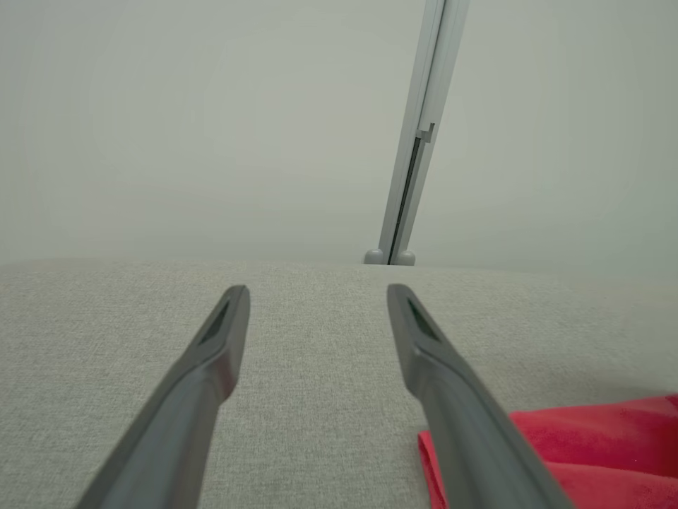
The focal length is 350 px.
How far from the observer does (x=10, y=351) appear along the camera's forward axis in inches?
9.03

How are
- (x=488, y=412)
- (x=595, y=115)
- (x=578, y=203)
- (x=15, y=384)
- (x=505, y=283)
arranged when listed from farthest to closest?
(x=578, y=203), (x=595, y=115), (x=505, y=283), (x=15, y=384), (x=488, y=412)

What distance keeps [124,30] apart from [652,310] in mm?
829

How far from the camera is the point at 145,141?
61.3 centimetres

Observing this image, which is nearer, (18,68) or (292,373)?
(292,373)

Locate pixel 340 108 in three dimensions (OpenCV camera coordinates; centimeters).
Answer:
(0.2, -26.3, 63.2)

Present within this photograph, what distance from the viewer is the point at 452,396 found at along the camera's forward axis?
0.07 metres

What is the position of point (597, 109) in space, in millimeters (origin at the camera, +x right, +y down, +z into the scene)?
(502, -282, 679)

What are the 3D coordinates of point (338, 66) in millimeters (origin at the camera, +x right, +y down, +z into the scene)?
(0, -322, 603)

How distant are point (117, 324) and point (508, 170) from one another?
724 millimetres

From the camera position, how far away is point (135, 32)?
541mm

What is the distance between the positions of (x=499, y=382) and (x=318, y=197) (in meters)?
0.52

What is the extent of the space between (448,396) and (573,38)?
792 mm

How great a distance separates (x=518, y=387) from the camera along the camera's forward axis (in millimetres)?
249

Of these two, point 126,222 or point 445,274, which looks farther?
point 126,222

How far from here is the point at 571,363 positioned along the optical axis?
28.1cm

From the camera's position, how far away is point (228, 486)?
0.544ft

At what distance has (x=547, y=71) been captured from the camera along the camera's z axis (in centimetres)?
63.8

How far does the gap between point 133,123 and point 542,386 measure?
0.70 metres

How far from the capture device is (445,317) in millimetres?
323

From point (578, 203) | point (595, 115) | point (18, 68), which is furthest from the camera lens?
point (578, 203)

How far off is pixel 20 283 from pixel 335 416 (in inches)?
13.15

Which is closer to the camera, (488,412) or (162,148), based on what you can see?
(488,412)
